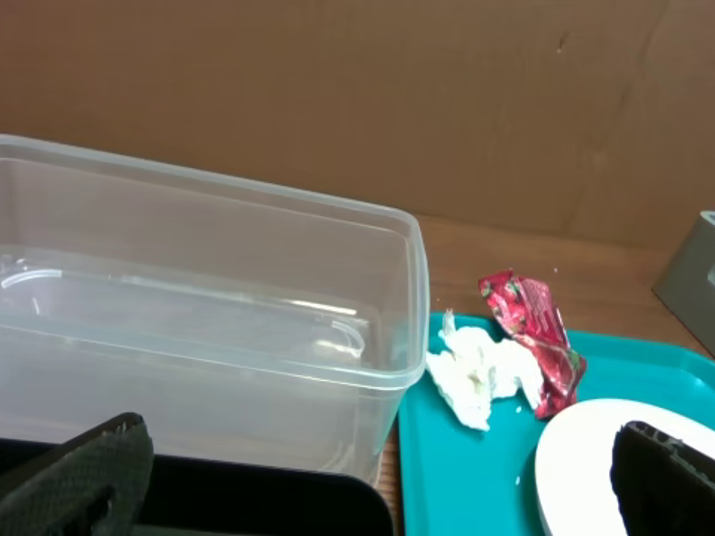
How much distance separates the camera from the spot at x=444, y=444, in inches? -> Approx. 12.0 inches.
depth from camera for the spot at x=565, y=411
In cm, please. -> Approx. 31.8 centimeters.
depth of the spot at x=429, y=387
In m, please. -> Approx. 0.341 meters.
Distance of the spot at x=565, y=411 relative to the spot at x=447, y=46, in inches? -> Approx. 15.7 inches.
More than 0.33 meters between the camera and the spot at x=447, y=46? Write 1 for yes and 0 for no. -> 1
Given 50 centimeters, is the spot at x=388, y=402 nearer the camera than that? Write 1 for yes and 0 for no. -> 1
